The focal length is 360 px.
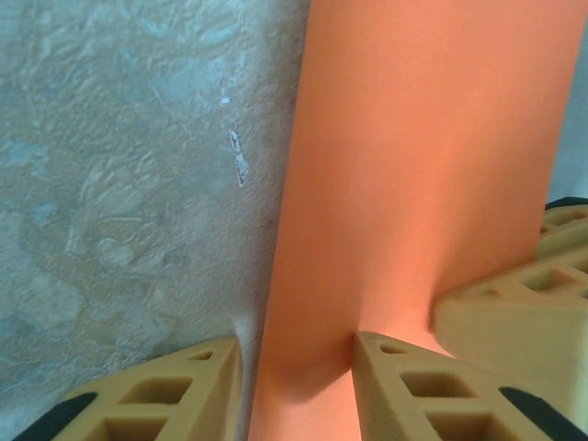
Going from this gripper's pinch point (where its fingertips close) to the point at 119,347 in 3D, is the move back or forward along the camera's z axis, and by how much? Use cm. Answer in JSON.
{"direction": "back", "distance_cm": 1.7}

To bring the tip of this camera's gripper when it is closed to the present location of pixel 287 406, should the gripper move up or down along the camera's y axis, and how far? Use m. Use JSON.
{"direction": "down", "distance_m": 0.017}

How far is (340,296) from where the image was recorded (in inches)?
3.63

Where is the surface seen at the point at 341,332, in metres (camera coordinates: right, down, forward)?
(0.014, 0.030, 0.095)

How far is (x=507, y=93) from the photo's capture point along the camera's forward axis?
0.325 feet

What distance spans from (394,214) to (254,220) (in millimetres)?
37

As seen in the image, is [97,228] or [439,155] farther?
[439,155]

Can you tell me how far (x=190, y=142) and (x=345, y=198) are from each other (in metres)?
0.04

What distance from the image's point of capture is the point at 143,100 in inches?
2.55

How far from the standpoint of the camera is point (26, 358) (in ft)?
0.22

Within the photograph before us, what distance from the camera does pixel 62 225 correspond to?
0.06m

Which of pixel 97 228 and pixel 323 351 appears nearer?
pixel 97 228

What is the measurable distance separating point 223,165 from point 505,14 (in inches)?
3.25

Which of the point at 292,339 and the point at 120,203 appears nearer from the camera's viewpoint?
the point at 120,203

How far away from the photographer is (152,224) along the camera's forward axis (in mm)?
72

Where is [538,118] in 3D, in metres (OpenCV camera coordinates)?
(0.075, -0.030, 0.106)

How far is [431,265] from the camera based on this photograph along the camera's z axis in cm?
10.4

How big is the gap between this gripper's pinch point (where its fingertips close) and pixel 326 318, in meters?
0.01

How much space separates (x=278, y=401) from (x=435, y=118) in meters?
0.09

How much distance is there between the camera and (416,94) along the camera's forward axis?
86 mm

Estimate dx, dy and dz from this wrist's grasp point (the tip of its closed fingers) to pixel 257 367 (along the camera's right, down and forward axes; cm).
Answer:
(-1.0, 0.8, 0.6)

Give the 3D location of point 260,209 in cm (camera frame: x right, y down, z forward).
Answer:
(-0.7, -0.2, 8.4)

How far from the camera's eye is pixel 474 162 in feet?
0.33

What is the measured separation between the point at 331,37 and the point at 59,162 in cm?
5.8

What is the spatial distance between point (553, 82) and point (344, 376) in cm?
10.6
